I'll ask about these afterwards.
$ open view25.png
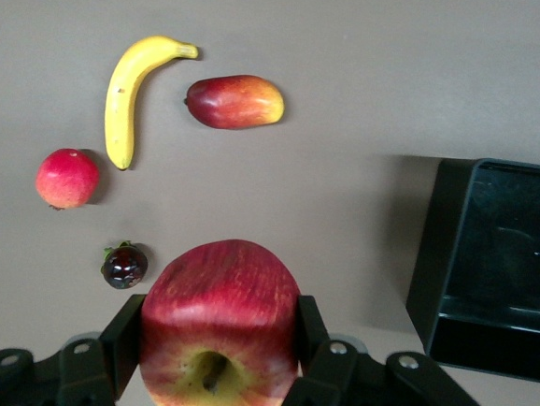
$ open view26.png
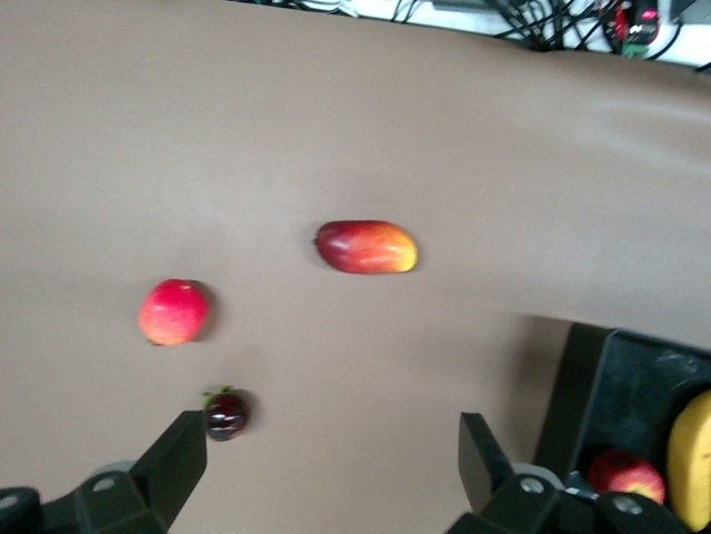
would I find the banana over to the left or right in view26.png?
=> Right.
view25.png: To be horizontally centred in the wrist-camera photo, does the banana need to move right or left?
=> Right.
